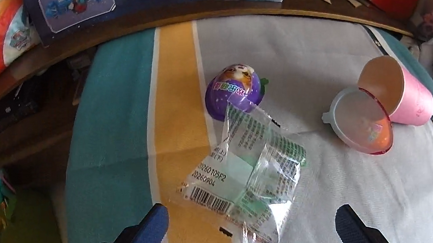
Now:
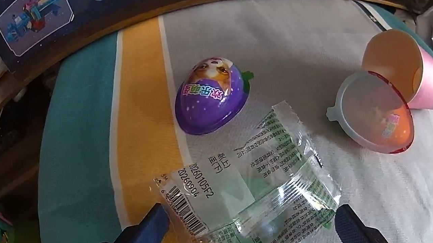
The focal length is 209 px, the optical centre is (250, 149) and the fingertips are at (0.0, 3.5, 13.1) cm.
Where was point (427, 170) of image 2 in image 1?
[405, 174]
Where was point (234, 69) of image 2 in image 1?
[255, 75]
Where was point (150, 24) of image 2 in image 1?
[185, 27]
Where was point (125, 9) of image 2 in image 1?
[163, 9]
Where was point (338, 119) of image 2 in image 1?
[330, 122]
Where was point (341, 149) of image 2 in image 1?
[330, 145]
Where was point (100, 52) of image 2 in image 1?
[138, 43]
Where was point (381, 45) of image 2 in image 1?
[376, 67]
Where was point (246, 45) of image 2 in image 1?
[265, 56]
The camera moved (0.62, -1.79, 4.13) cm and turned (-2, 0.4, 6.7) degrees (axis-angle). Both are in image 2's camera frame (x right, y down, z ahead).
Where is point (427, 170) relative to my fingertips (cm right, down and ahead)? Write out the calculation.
Same point in image 1: (405, 174)
Lens distortion: too large to triangulate
Depth by eye ≈ 13.8 cm
Right of the camera ≈ 16.1 cm
Down from the camera ≈ 1.9 cm
From the fingertips = (right, down, depth) - fingertips = (16.1, 1.9, 13.8) - (0.0, 3.5, 13.1) = (16.1, -1.6, 0.7) cm
Would the fingertips close on that exact spot? no
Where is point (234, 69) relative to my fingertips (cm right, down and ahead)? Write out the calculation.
Same point in image 1: (255, 75)
Lens distortion: too large to triangulate
Depth by eye ≈ 14.1 cm
Right of the camera ≈ -1.1 cm
Down from the camera ≈ -5.7 cm
From the fingertips = (right, down, depth) - fingertips = (-1.1, -5.7, 14.1) - (0.0, 3.5, 13.1) = (-1.1, -9.2, 1.0) cm
Would the fingertips close on that exact spot? no
